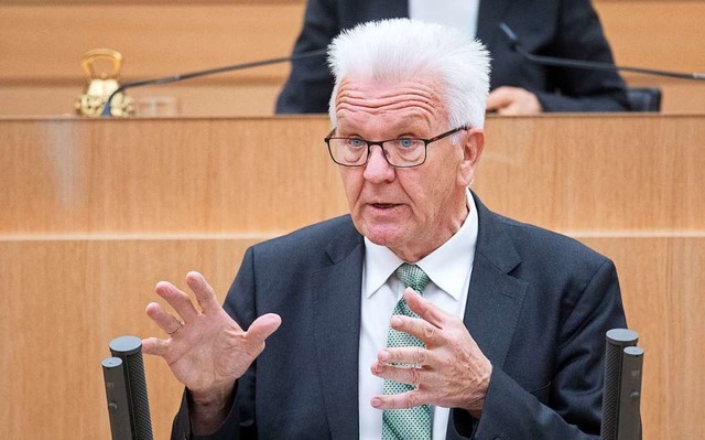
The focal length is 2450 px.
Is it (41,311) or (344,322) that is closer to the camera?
(344,322)

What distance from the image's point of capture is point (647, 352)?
18.0 feet

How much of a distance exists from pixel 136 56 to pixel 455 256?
5455 mm

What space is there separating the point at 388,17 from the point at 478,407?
2963mm

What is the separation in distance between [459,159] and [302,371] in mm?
497

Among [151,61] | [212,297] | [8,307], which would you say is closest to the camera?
[212,297]

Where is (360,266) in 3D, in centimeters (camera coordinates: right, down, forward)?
(2, 9, 471)

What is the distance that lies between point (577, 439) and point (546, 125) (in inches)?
58.5

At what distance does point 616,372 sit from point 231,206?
7.52 feet

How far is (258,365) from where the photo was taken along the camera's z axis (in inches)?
182

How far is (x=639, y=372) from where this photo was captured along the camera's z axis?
3.43 metres

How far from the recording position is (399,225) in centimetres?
445

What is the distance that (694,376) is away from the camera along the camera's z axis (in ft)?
17.9

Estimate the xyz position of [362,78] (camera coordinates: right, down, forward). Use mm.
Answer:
(19, -256, 4449)

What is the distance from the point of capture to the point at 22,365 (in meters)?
5.49

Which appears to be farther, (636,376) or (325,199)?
(325,199)

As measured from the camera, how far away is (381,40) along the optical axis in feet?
14.5

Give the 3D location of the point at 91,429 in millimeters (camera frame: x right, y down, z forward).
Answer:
(-587, 472, 5516)

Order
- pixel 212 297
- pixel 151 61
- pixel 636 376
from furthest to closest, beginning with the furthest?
1. pixel 151 61
2. pixel 212 297
3. pixel 636 376

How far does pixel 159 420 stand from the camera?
555 centimetres

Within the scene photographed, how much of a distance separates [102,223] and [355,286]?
3.62 feet

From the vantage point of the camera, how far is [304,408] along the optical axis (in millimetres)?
4555

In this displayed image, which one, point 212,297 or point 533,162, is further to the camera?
point 533,162
